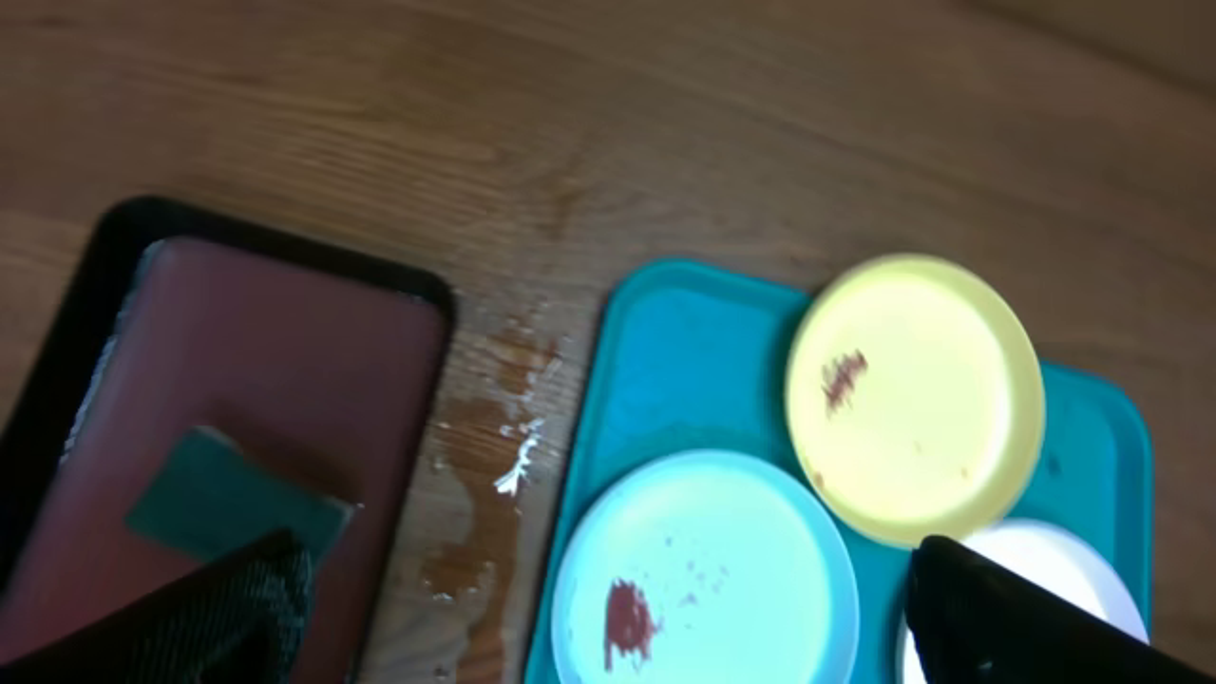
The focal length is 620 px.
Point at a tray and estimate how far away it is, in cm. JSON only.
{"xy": [664, 361], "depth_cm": 39.4}
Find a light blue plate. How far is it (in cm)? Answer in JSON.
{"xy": [703, 582], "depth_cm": 37.3}
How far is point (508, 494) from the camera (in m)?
0.364
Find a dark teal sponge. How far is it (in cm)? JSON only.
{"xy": [227, 498], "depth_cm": 31.0}
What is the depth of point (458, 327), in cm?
37.5
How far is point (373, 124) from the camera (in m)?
0.387
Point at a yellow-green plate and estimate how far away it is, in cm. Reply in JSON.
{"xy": [918, 398], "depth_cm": 41.5}
